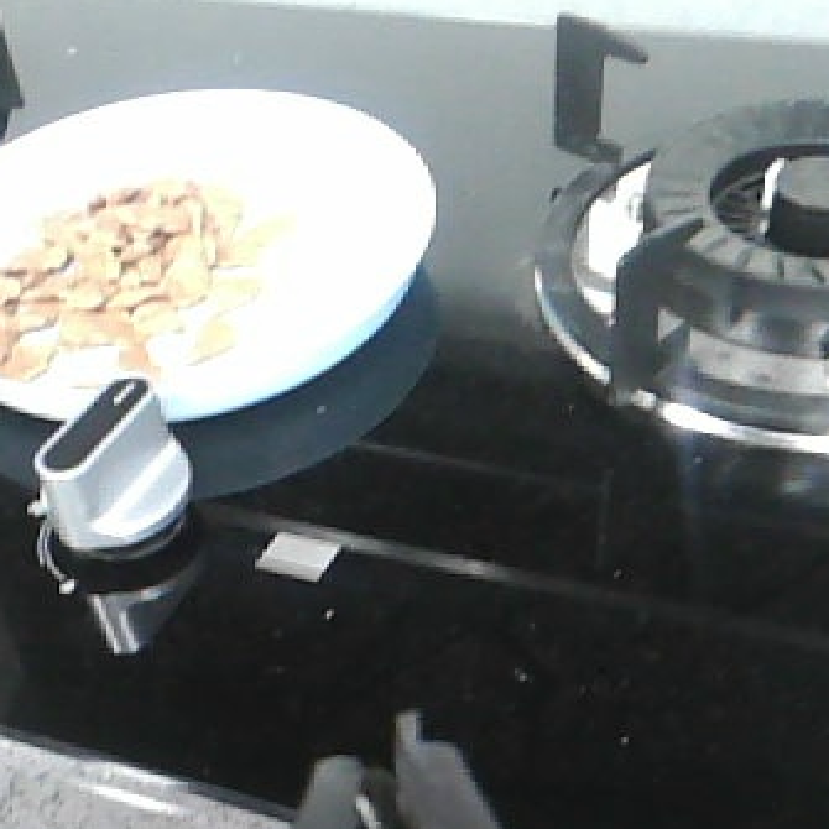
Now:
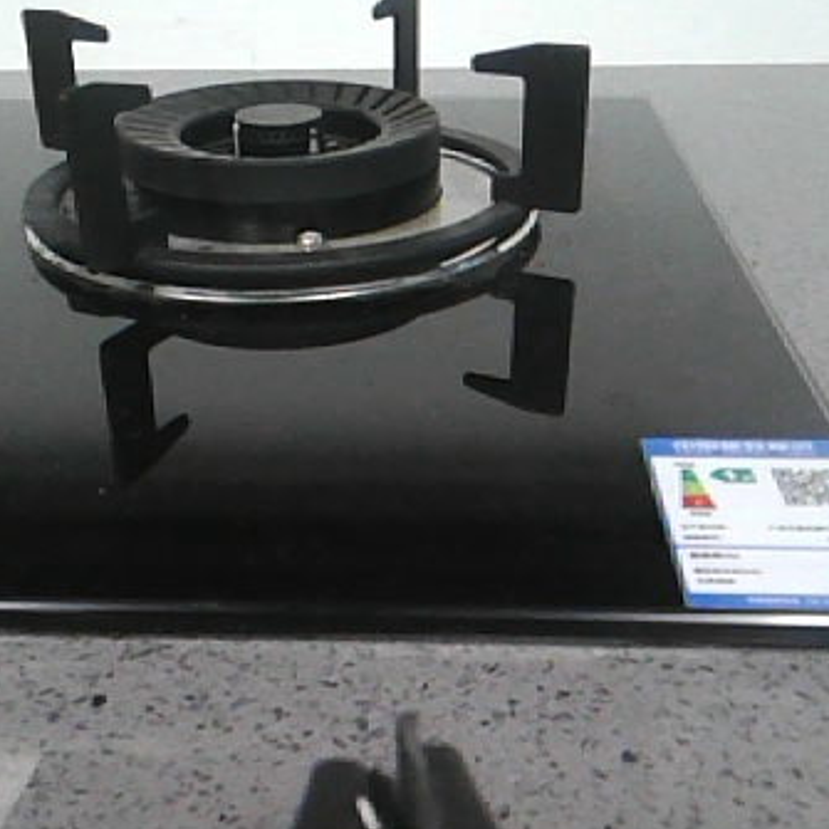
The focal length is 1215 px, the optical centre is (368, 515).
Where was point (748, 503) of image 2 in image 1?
out of view
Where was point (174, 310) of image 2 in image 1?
[685, 440]
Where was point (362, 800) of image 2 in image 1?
on the gripper
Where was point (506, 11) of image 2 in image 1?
out of view
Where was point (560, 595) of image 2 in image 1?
out of view
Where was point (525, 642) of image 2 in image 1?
out of view
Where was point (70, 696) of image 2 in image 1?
out of view
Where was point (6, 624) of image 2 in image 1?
out of view
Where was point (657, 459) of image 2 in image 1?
out of view
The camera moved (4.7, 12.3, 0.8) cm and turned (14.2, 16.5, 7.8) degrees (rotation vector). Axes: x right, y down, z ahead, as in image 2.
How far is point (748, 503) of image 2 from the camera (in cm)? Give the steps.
In image 1: out of view, so can't triangulate
Depth by eye ≈ 26.2 cm
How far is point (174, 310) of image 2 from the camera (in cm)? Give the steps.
In image 1: (685, 440)
Lens distortion: small
With the camera's turn undone = (685, 440) rotated by (-14.2, -16.5, -7.8) degrees = (337, 724)
Disparity in y = 724 - 310 = 414 px
Pixels from centre = 724 - 515 = 209 px
Depth = (focal length · move down - pixels from centre · move ahead) / disparity = (1215 · 12.3 - 209 · 0.8) / 414 = (14944.5 - 167.2) / 414 = 14777.3 / 414 = 35.7 cm
